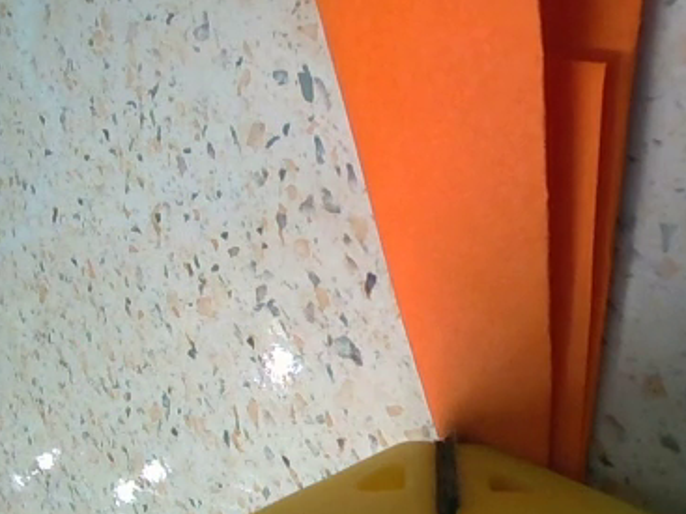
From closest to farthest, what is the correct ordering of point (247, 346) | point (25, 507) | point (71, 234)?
1. point (247, 346)
2. point (71, 234)
3. point (25, 507)

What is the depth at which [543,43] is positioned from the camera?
0.07 metres

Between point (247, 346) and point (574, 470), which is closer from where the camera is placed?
point (574, 470)

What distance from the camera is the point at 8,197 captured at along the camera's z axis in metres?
0.20

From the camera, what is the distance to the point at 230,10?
114 millimetres

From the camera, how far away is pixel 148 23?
0.13m

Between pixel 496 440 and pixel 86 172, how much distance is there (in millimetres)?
112

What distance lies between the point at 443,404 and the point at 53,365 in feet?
0.45

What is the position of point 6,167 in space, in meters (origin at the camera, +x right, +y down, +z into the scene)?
(-0.084, -0.023, 0.196)

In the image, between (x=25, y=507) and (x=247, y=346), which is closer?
(x=247, y=346)

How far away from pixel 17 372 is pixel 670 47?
0.20m

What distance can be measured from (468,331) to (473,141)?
0.02 m

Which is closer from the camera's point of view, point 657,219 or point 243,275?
point 657,219

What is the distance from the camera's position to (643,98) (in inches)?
2.65

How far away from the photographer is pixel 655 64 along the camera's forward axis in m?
0.07

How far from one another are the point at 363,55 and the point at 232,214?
46 mm

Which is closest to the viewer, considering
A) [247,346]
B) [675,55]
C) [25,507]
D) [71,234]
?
[675,55]

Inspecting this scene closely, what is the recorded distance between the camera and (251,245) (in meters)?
0.12

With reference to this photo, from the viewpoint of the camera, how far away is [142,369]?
159mm

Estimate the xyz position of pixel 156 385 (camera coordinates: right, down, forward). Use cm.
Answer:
(-3.7, 2.6, 15.6)

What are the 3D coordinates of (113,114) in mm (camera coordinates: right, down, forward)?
(-45, -28, 149)

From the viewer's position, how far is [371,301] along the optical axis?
0.10 meters

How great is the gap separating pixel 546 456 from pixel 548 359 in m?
0.01
